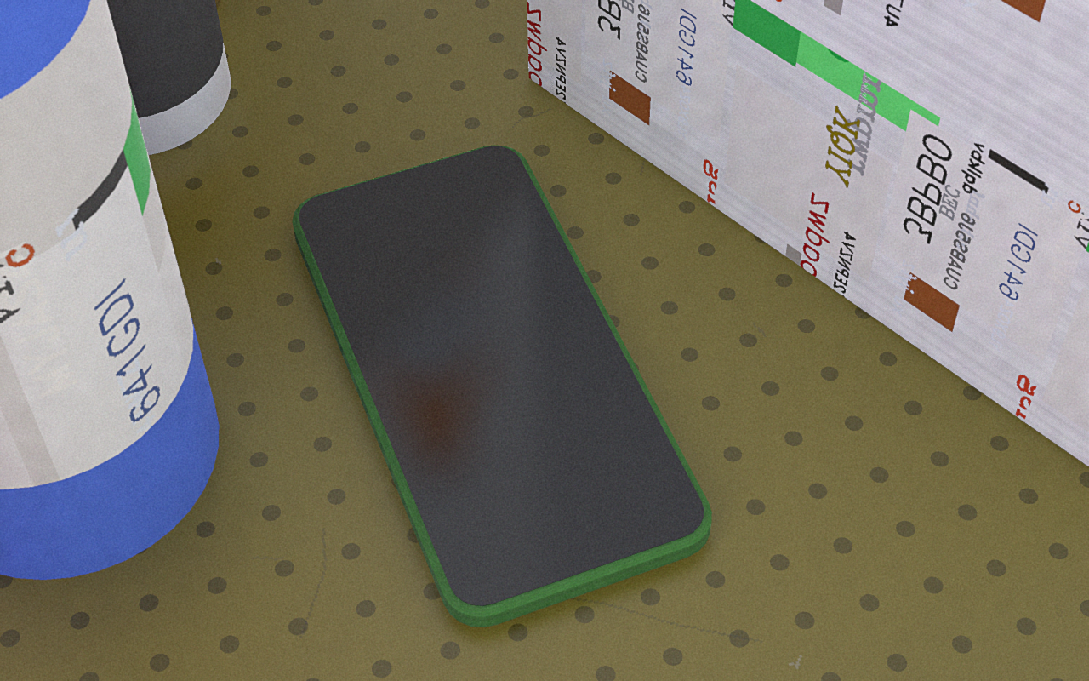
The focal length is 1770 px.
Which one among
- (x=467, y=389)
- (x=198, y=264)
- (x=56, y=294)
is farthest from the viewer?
(x=198, y=264)

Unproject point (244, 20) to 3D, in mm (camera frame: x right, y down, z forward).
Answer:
(-92, -98, 544)

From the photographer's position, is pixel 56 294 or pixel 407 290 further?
pixel 407 290

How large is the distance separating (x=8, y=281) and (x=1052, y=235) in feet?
0.744

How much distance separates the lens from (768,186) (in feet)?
1.544

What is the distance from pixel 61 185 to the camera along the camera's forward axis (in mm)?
336

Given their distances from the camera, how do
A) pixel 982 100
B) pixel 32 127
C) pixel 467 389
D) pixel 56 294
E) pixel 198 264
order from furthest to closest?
pixel 198 264
pixel 467 389
pixel 982 100
pixel 56 294
pixel 32 127

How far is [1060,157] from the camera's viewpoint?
0.385 metres

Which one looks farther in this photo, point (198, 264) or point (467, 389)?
point (198, 264)

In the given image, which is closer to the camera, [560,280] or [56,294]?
[56,294]

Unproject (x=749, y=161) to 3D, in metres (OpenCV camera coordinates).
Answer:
(0.054, -0.048, 0.470)

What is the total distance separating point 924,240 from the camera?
436 millimetres

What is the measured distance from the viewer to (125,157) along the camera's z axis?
0.355 metres

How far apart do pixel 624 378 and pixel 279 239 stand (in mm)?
109

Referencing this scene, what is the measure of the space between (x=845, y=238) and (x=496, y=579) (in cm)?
12.9

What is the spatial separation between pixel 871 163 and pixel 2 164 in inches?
8.29

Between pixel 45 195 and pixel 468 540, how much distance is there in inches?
5.42

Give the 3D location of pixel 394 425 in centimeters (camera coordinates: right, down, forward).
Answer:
(-3.7, 2.1, 44.2)

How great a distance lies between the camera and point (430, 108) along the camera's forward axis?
0.521 metres

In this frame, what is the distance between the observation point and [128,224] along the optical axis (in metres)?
0.363

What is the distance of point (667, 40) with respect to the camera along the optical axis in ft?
1.526

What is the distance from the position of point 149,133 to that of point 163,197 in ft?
0.064

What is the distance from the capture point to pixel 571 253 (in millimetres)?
476
